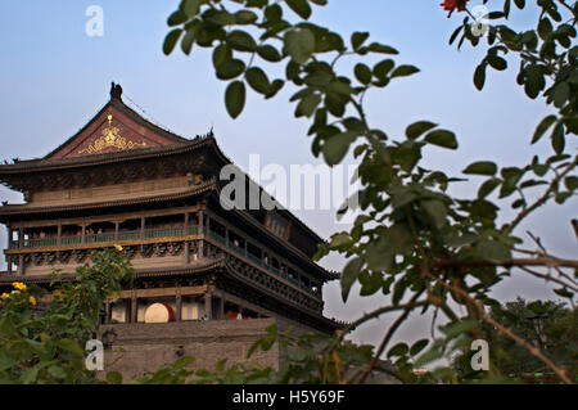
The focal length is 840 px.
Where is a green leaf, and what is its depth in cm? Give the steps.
Position in the image: (350, 275)
Endpoints: (343, 301), (357, 257)
Apparent span = sqrt((357 - 343)^2 + (301 - 257)^2) = 46 px
Physical span ≈ 4.6 cm
Distance from the camera = focal length * physical span / apparent span = 840 * 4.6 / 46 = 84.0 cm
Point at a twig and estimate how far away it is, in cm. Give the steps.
Position in the image: (505, 329)
Endpoints: (424, 270), (572, 383)
Apparent span = sqrt((572 - 424)^2 + (383 - 270)^2) = 186 px
Physical span ≈ 18.5 cm
Distance from the camera = focal length * physical span / apparent span = 840 * 18.5 / 186 = 83.5 cm
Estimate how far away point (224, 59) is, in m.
0.84
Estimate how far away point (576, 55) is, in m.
0.90
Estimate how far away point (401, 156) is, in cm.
84.5
